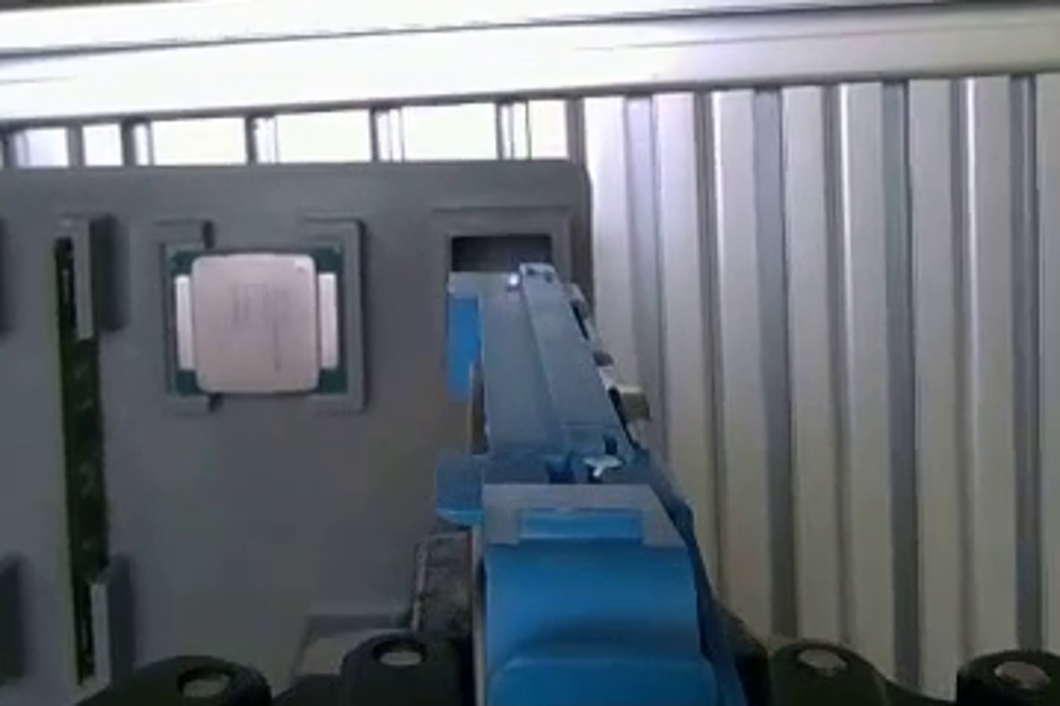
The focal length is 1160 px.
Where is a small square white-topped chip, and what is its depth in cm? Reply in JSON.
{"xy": [255, 299], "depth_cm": 34.9}
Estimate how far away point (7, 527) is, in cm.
37.0
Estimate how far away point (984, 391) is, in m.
0.37
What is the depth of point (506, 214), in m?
0.34
